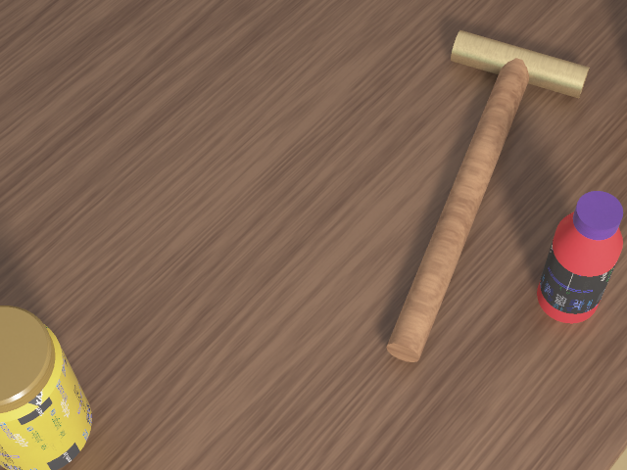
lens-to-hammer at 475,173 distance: 85 cm
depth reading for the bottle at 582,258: 73 cm
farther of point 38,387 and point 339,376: point 339,376
